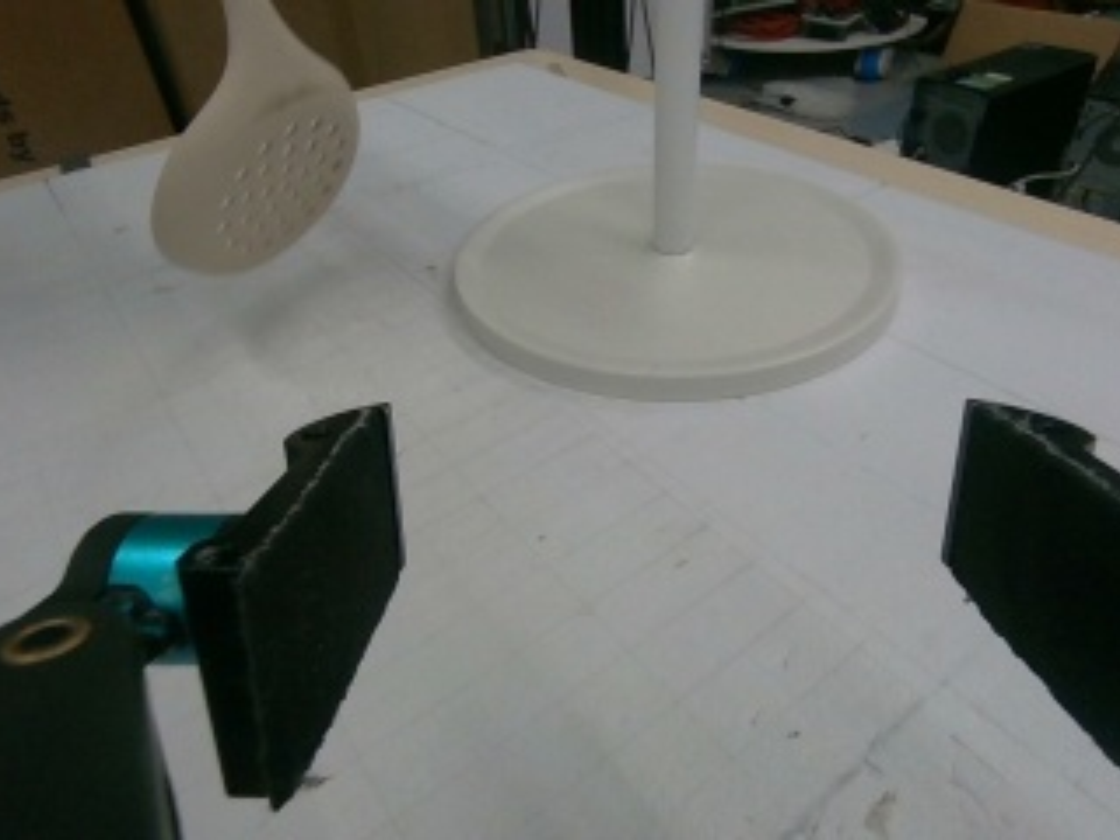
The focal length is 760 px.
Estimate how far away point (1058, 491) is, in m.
0.08
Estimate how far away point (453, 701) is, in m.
0.20
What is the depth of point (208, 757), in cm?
18.7
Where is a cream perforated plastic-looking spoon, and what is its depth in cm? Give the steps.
Position in the image: (257, 166)
Opposite edges: (217, 271), (301, 48)
Span in the image = sqrt((301 - 217)^2 + (271 - 48)^2) = 238 px
Actual span ≈ 9.1 cm
Depth = focal length * actual span / span in the image = 760 * 9.1 / 238 = 29.1 cm
